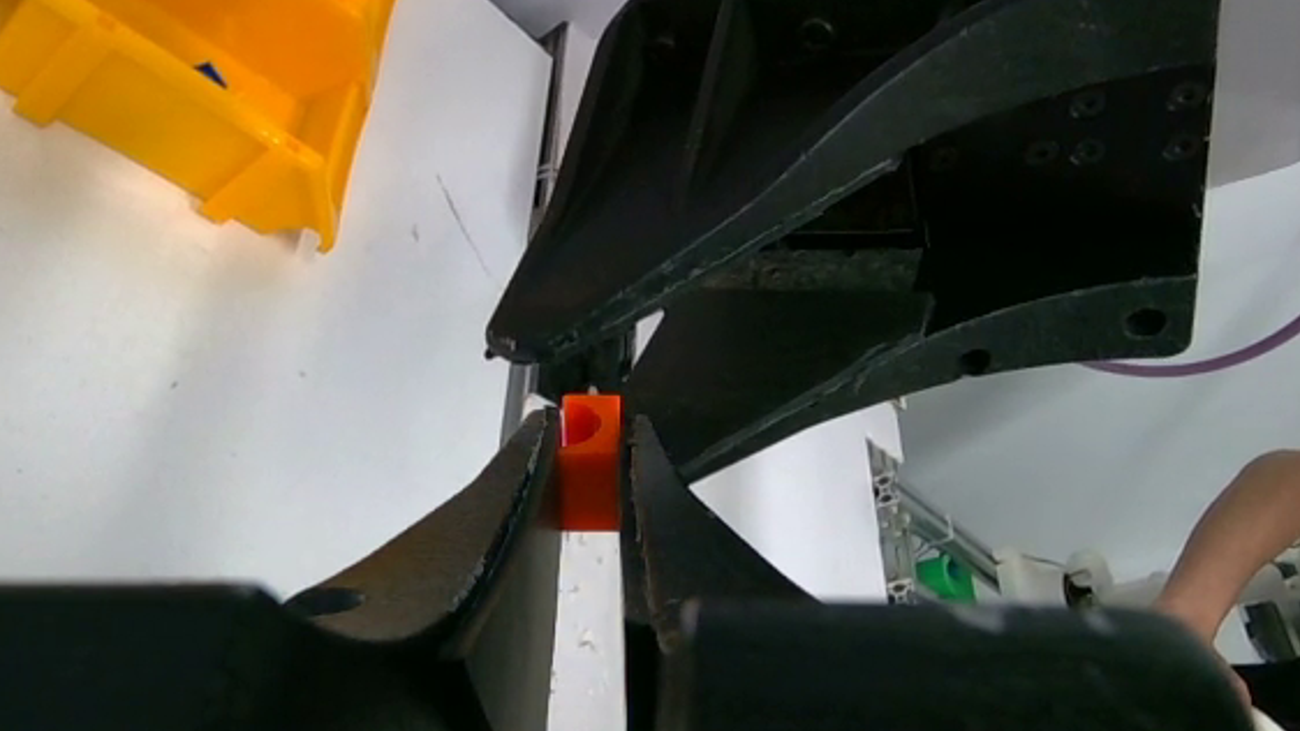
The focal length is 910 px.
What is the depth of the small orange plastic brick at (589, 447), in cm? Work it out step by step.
Real span ~ 2.1 cm
Edge pixels: (589, 396), (589, 530)
Apparent span = 530 - 396 = 134 px
Distance from the camera = focal length * real span / apparent span = 910 * 2.1 / 134 = 14.3 cm
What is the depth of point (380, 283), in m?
0.536
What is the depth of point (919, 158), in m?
0.178
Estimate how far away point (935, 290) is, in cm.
17.7
